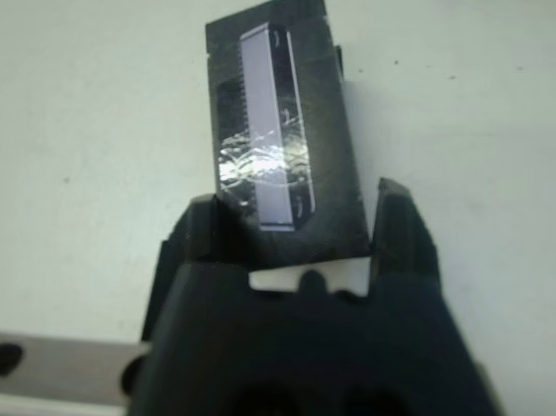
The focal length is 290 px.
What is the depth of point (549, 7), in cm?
16.2
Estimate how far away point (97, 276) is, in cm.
14.2
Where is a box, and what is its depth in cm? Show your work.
Position in the image: (288, 185)
Endpoints: (213, 141), (346, 119)
Apparent size = sqrt((346 - 213)**2 + (141 - 119)**2) = 135 px
Physical size ~ 5.2 cm
Distance = focal length * physical size / apparent size = 290 * 5.2 / 135 = 11.2 cm
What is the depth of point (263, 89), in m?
0.115
